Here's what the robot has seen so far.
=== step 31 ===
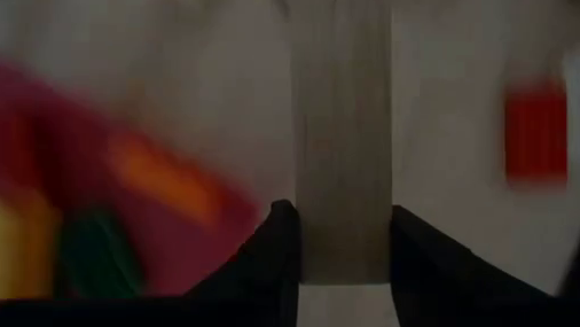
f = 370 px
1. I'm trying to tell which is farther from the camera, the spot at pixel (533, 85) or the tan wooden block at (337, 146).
spot at pixel (533, 85)
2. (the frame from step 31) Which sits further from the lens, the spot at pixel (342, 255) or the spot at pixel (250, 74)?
spot at pixel (250, 74)
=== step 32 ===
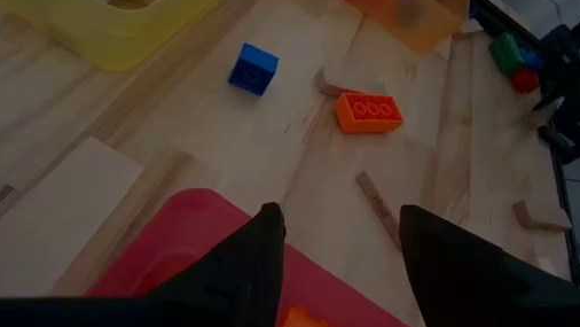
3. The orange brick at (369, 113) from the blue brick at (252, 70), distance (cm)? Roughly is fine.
12
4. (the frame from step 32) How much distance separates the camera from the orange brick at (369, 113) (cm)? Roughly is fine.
35
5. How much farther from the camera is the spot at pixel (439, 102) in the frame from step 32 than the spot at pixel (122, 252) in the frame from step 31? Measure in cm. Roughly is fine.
21
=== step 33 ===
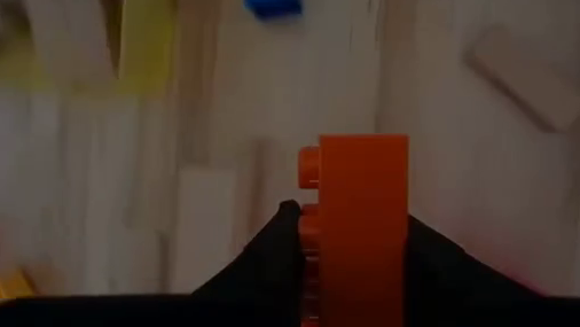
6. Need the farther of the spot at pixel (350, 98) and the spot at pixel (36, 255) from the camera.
spot at pixel (36, 255)
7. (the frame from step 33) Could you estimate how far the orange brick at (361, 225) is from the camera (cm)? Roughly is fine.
8
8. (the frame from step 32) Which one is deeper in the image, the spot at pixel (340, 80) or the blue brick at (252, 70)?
spot at pixel (340, 80)
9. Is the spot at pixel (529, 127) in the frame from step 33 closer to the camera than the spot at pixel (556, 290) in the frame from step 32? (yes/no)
No
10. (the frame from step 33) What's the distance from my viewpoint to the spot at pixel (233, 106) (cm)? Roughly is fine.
26
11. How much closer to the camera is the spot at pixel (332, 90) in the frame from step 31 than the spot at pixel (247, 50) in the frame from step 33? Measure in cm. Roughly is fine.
16
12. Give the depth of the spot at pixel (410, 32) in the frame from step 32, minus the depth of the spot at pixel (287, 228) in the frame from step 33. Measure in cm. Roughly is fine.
38
